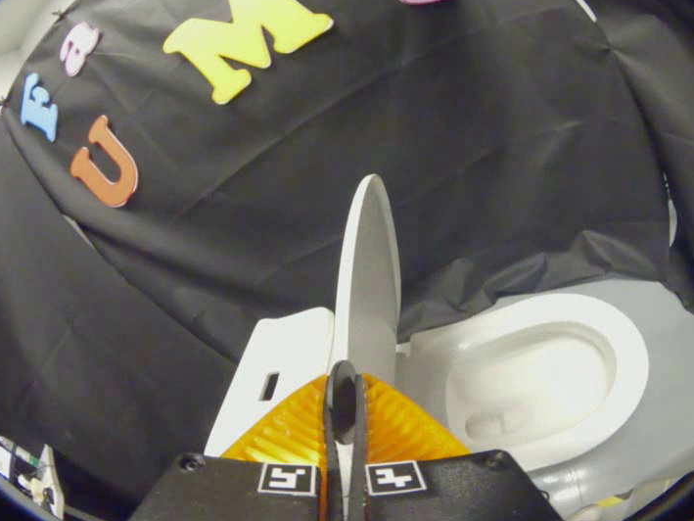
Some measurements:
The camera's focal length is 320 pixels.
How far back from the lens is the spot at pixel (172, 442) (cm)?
107.5 centimeters.
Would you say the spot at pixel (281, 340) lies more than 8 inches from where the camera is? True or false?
True.
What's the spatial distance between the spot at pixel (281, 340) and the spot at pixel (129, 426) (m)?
1.183 meters.
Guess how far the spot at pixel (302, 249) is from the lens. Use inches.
41.6 inches.
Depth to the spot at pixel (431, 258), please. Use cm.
106.9 centimeters.
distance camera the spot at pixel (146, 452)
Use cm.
94.6 centimeters.
